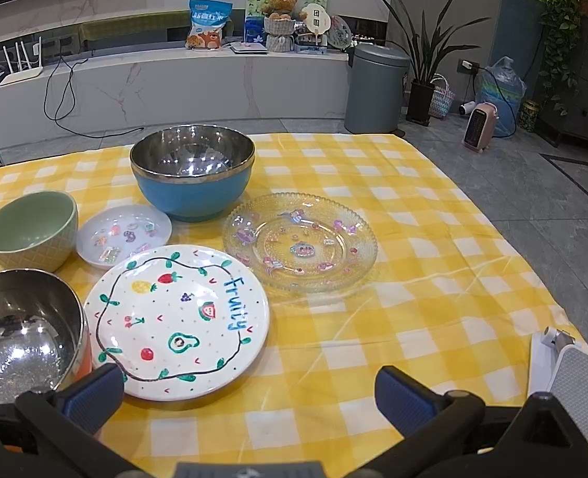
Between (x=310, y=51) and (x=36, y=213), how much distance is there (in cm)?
165.3

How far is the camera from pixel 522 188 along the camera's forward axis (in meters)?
1.585

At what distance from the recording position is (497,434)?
0.255 feet

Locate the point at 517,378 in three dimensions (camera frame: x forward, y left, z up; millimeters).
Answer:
(284, -198, -114)

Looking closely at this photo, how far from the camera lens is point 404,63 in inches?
60.19

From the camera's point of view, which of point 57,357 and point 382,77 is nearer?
point 57,357

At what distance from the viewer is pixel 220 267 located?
0.331m

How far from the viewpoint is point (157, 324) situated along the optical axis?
284mm

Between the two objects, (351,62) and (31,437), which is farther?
(351,62)

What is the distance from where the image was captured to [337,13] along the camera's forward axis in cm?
177.1

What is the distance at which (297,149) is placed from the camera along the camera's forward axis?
571mm

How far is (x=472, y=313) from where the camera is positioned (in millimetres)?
339

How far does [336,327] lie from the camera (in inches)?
12.38

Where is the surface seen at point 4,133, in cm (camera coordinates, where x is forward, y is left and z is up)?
(138.5, 130.1, 52.5)

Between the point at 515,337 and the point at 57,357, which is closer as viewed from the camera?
the point at 57,357

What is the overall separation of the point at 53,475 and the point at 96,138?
5.783 ft

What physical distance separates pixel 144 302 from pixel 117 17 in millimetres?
1776

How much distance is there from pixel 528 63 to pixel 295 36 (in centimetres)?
168.7

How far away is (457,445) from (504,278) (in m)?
0.374

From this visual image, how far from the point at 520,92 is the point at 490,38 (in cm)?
38.2

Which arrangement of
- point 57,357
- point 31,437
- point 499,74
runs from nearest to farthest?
1. point 31,437
2. point 57,357
3. point 499,74

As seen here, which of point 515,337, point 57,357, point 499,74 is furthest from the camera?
point 499,74

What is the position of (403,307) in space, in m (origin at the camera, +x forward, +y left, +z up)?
(0.339, -0.099, -0.059)
